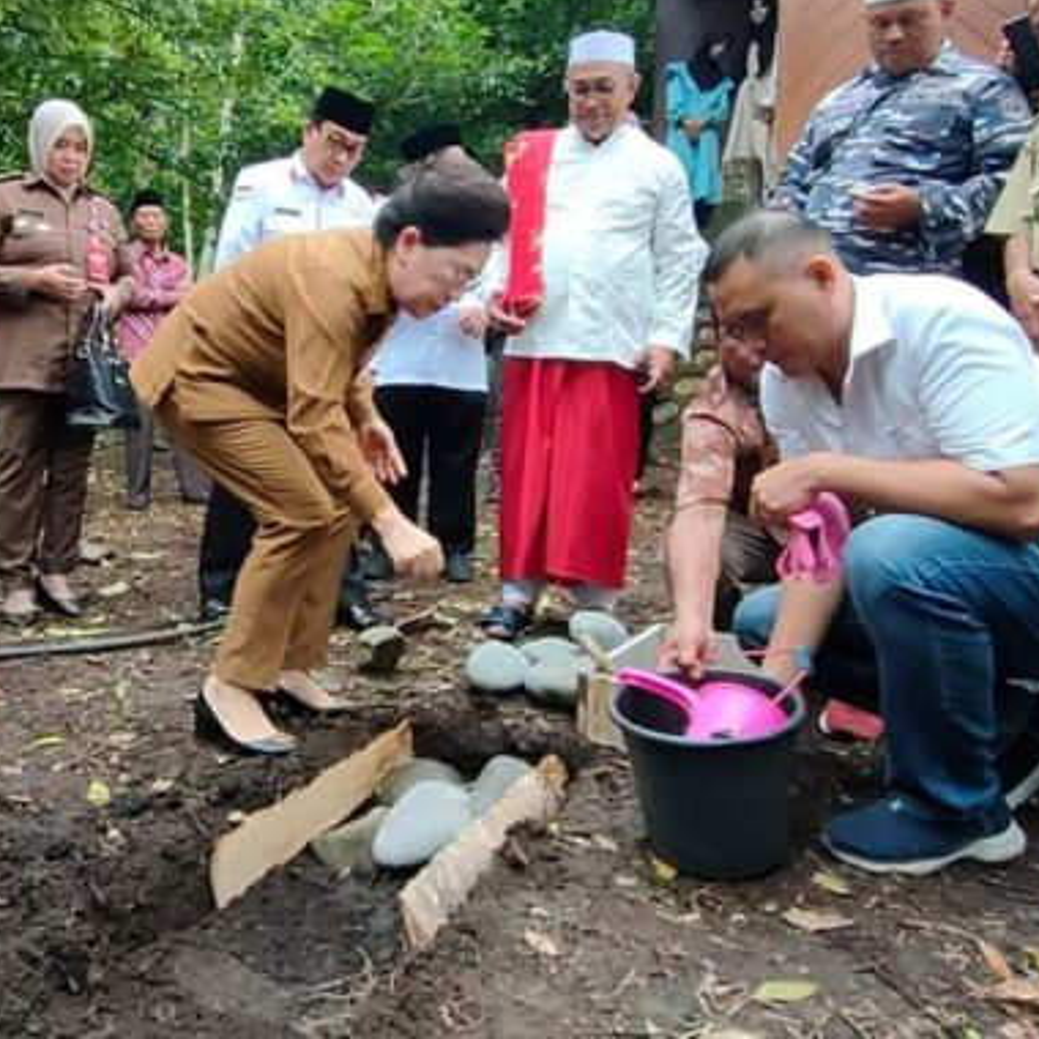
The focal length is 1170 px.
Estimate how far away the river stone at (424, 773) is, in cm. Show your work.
Edge pixels: (377, 798), (460, 773)
Real span ≈ 20.5 cm
Apparent span = sqrt((460 - 377)^2 + (798 - 773)^2) = 87 px
Distance from the camera = focal length * real span / apparent span = 1170 * 20.5 / 87 = 275.7 cm
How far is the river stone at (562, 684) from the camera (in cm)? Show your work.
Edge pixels: (526, 672), (592, 671)
Real span ≈ 17.8 cm
Apparent span = sqrt((592 - 526)^2 + (672 - 671)^2) = 66 px
Distance from the camera = focal length * real span / apparent span = 1170 * 17.8 / 66 = 315.5 cm
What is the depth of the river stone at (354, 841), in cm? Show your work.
Edge pixels: (311, 851), (388, 810)
Real span ≈ 18.3 cm
Apparent span = sqrt((388 - 311)^2 + (851 - 810)^2) = 87 px
Distance from the camera = focal length * real span / apparent span = 1170 * 18.3 / 87 = 246.1 cm
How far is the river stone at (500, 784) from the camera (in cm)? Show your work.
Edge pixels: (473, 815), (530, 763)
Real span ≈ 17.0 cm
Apparent span = sqrt((530 - 473)^2 + (815 - 763)^2) = 77 px
Distance from the camera = focal length * real span / apparent span = 1170 * 17.0 / 77 = 258.3 cm
